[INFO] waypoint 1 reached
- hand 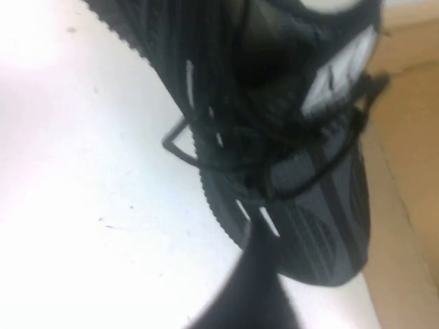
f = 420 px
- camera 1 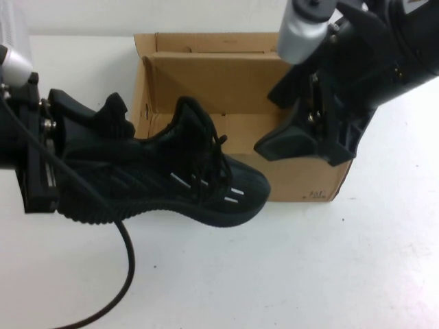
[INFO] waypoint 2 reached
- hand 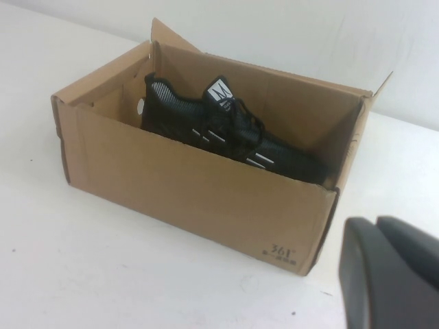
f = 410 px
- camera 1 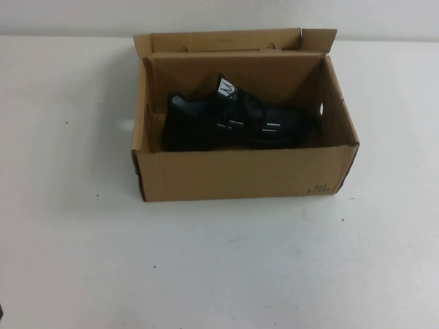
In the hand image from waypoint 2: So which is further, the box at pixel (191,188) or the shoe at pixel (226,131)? shoe
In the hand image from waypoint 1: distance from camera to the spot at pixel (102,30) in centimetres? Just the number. 48.1
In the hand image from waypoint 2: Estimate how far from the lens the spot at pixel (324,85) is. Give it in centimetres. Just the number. 57.3
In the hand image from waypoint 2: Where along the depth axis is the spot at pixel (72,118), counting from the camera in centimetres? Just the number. 46.1
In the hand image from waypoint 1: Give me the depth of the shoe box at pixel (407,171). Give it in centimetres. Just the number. 44.8
